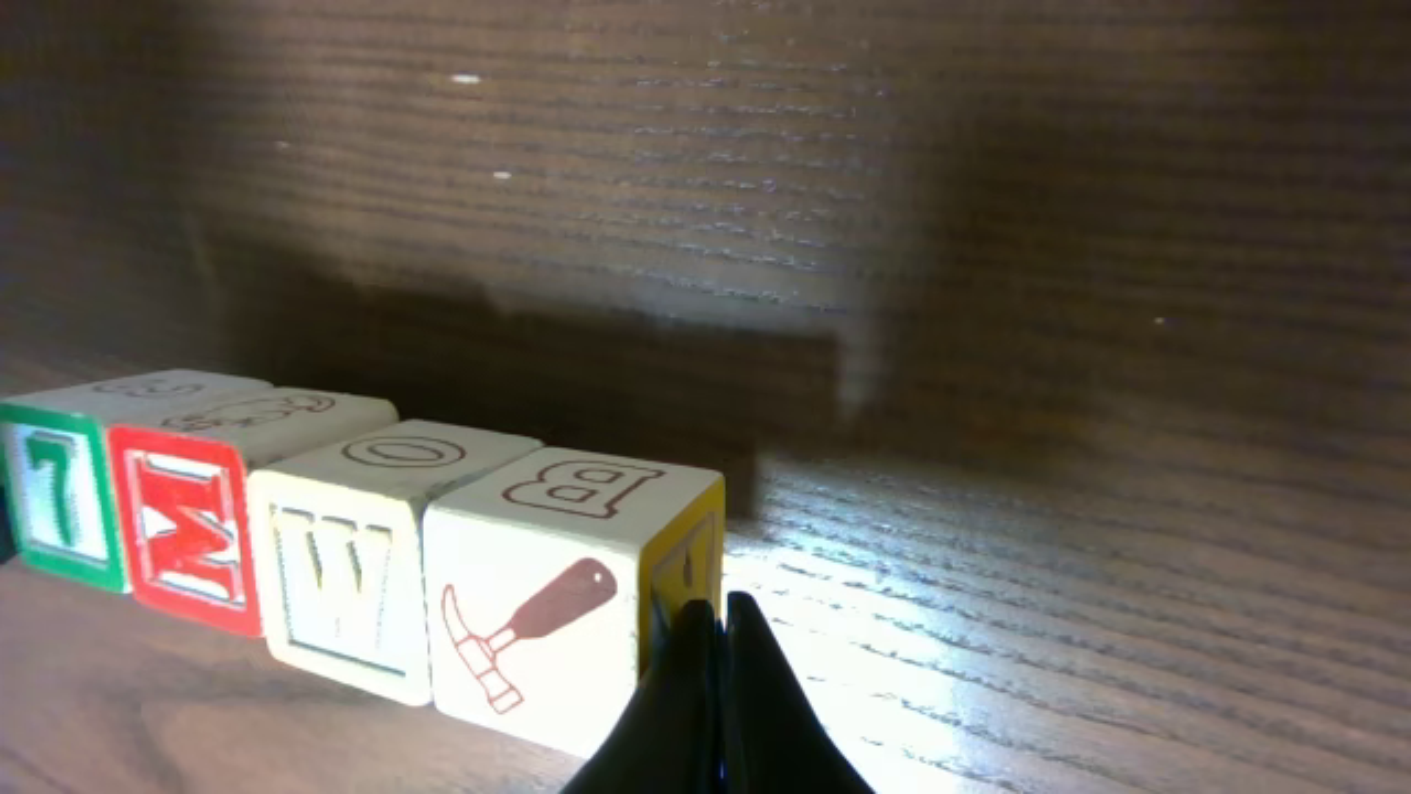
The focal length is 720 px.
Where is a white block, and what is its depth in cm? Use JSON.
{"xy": [340, 499], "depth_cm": 9.2}
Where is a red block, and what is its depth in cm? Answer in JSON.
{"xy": [179, 473], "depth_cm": 10.5}
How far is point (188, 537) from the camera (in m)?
0.107
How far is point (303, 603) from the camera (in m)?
0.098
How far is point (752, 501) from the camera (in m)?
0.123
